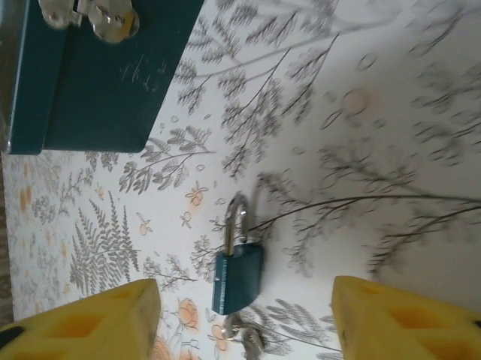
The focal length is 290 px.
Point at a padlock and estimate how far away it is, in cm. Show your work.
Position in the image: (238, 276)
Edges: (235, 312), (244, 196)
Span in pixels = sqrt((244 - 235)^2 + (312 - 196)^2) = 116 px
Physical span: about 5.1 cm
Depth = focal length * physical span / span in pixels = 290 * 5.1 / 116 = 12.8 cm
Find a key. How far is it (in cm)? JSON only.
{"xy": [246, 335], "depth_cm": 13.9}
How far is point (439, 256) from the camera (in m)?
0.087
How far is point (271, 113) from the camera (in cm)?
12.6
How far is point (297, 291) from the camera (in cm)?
12.1
